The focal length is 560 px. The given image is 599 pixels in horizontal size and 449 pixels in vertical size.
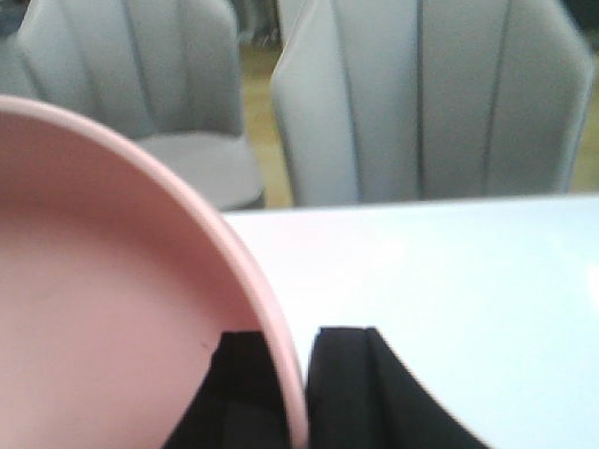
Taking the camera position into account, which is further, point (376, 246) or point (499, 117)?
point (499, 117)

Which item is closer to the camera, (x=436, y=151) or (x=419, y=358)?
(x=419, y=358)

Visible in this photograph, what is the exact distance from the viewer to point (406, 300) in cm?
46.3

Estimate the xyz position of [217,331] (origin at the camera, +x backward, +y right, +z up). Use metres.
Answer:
(-0.137, -0.020, -0.026)

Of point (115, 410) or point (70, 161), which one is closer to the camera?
point (70, 161)

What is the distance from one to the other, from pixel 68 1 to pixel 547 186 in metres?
1.11

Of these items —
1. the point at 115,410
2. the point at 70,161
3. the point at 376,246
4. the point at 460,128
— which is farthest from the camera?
the point at 460,128

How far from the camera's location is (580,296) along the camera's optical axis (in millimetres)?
449

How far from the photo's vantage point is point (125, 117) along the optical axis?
144.9cm

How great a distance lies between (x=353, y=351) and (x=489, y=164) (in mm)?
930

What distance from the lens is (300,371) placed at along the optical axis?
0.305ft

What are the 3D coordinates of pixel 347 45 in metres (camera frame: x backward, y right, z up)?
(-0.940, 0.080, 0.297)

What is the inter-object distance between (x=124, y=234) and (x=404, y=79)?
90.2 cm

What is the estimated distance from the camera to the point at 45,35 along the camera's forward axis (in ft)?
4.16

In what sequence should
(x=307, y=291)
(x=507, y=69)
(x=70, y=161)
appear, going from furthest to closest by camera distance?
(x=507, y=69) → (x=307, y=291) → (x=70, y=161)

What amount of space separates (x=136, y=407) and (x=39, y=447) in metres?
0.03

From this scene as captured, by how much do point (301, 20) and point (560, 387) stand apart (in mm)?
718

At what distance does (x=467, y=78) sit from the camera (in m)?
0.94

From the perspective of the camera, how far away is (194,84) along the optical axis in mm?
1397

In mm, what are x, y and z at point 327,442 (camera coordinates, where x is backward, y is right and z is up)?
(-80, 4, -31)

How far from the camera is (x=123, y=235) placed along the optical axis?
5.41 inches

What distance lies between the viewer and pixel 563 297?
45.0 cm

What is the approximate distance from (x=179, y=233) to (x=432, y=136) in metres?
0.93
